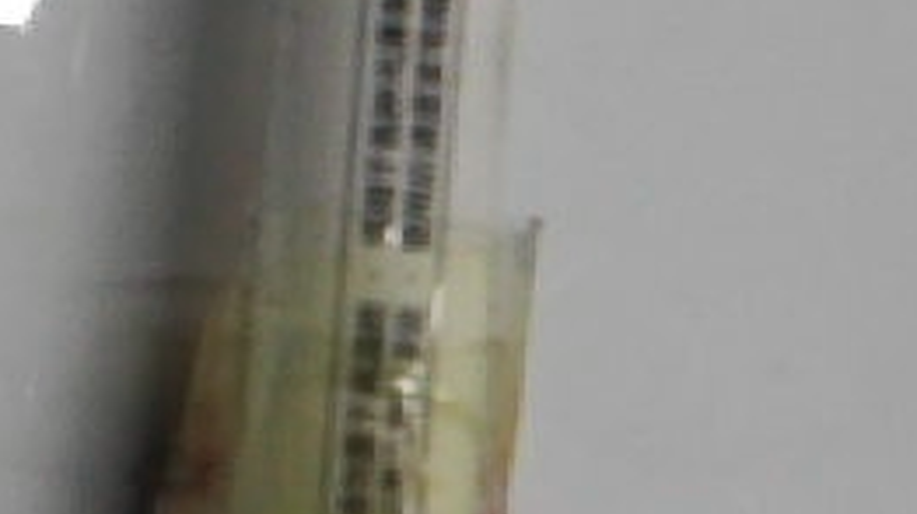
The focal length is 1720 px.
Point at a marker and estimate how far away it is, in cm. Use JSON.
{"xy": [330, 512], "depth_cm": 9.3}
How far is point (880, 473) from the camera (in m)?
0.145
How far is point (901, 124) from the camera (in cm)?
13.9
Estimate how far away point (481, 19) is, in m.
0.100
